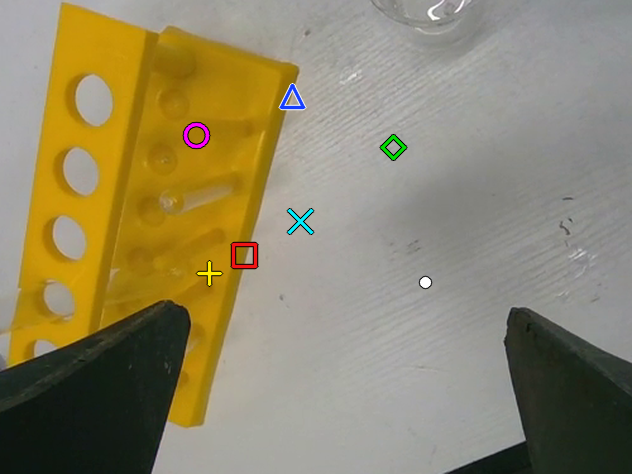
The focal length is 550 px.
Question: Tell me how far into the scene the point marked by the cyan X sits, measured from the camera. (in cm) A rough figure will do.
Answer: 32cm

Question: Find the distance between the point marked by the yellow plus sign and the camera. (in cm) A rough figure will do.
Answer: 33cm

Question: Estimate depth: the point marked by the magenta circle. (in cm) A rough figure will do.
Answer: 31cm

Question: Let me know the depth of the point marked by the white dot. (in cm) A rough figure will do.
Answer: 31cm

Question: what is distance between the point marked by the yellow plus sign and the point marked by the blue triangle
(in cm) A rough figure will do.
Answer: 11cm

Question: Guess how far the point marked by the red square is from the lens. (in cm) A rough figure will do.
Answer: 33cm

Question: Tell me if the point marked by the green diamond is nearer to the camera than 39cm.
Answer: Yes

